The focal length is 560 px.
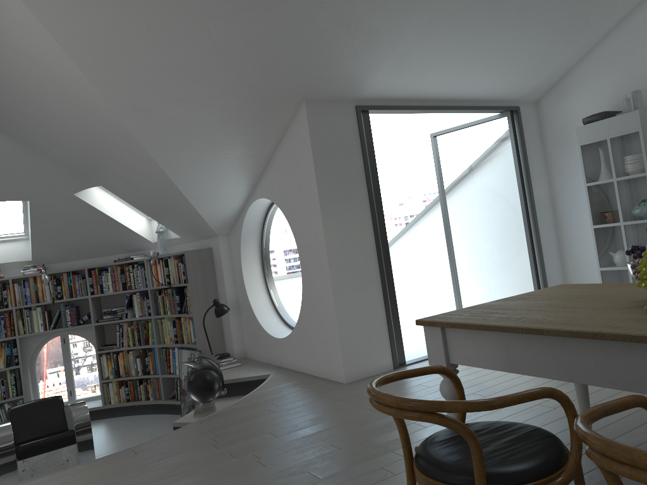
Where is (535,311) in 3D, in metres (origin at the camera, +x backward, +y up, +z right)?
(-2.26, -0.34, 0.86)

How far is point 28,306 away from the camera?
7386 mm

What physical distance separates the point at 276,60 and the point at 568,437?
318cm

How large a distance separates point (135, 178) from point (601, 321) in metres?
4.77

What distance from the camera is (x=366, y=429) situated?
3.52m

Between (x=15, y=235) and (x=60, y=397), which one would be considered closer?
(x=60, y=397)

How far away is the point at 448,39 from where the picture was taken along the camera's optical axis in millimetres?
4761

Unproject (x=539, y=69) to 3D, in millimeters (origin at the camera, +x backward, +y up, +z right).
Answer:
(-5733, 1597, 2209)

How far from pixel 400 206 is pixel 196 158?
16.2 meters

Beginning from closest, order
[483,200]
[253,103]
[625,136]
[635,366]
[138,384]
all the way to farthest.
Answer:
1. [635,366]
2. [253,103]
3. [138,384]
4. [625,136]
5. [483,200]

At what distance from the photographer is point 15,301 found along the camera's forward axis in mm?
7348

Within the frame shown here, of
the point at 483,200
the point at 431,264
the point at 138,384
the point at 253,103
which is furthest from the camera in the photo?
the point at 483,200

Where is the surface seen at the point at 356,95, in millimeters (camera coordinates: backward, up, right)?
(-5032, 1175, 292)

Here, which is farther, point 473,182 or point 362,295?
point 473,182

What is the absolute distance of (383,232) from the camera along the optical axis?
5138 mm

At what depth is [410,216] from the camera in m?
20.7

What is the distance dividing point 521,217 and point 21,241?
22802mm

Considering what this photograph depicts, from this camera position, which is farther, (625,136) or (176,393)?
(625,136)

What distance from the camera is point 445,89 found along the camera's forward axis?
215 inches

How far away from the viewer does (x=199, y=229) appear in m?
6.70

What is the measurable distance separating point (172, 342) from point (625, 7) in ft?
20.6

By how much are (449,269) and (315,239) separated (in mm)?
3713

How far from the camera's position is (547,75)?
5.89m
